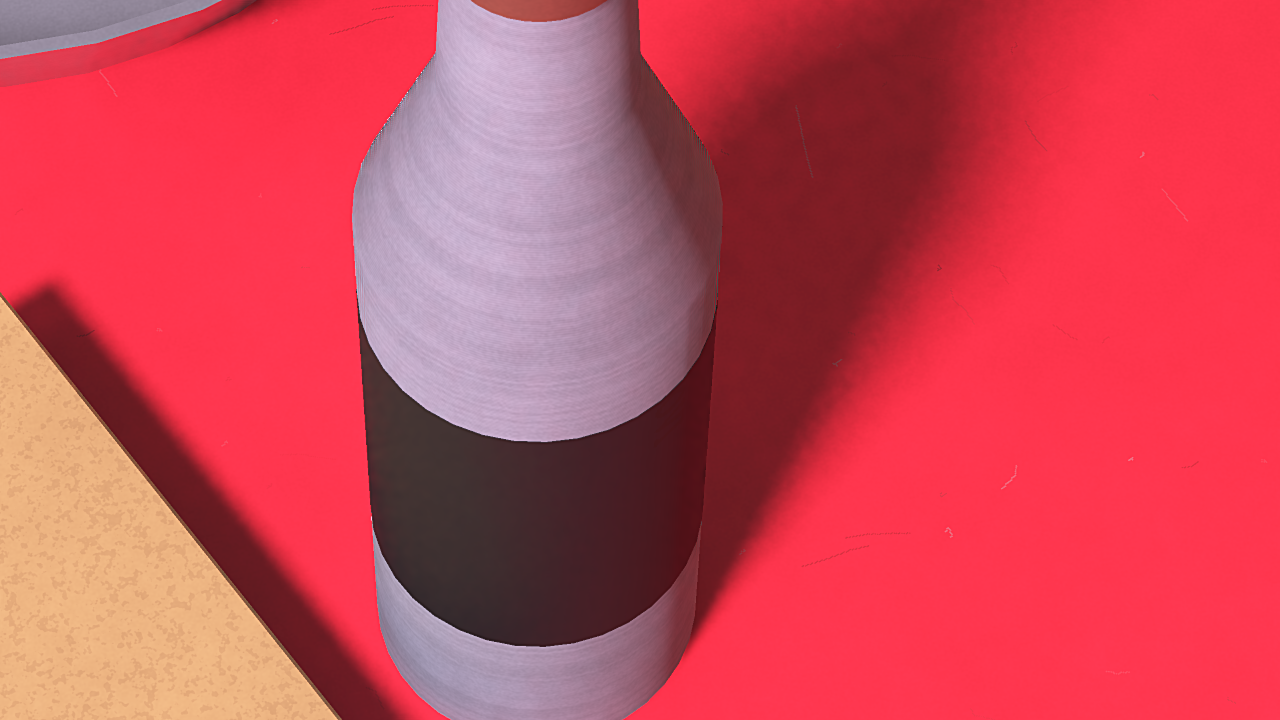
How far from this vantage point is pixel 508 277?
696 millimetres

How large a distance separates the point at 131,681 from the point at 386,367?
0.107 metres

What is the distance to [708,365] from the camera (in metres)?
0.749

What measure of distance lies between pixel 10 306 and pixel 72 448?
3.4 centimetres

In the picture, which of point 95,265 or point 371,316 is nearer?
point 371,316

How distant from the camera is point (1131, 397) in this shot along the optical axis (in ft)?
2.845

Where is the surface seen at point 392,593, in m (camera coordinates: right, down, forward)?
(-0.045, 0.042, 0.808)

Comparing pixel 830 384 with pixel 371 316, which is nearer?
pixel 371 316

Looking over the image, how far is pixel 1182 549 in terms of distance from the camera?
0.851 m

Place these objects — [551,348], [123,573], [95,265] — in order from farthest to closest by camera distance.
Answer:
1. [95,265]
2. [123,573]
3. [551,348]

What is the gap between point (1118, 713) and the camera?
2.733 feet

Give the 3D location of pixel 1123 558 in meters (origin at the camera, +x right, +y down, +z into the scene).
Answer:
(0.092, 0.038, 0.849)

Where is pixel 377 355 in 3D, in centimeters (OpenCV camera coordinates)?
(-4.3, -0.1, 73.4)

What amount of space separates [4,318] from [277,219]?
0.212ft

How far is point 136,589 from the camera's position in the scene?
2.681 feet

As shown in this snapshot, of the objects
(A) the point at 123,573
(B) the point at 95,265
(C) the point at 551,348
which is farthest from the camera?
(B) the point at 95,265

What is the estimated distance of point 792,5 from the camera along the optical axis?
0.911 m

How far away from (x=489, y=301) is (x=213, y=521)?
0.541 feet

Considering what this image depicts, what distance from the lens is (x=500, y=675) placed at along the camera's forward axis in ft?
2.640

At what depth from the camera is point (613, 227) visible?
2.276 feet

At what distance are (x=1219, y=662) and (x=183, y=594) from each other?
0.636ft

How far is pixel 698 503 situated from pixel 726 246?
4.08 inches

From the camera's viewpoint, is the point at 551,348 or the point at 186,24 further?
the point at 186,24
